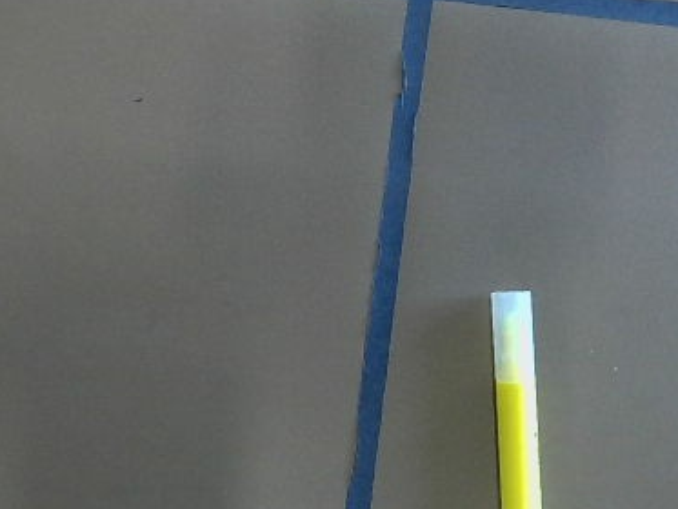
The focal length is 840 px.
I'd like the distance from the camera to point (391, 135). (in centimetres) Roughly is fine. 34 cm.
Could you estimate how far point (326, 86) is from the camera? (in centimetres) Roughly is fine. 34 cm.
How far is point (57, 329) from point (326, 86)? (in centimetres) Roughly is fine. 15 cm.
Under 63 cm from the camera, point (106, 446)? Yes.
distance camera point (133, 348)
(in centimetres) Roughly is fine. 34 cm.
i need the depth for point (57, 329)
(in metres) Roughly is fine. 0.34 m.
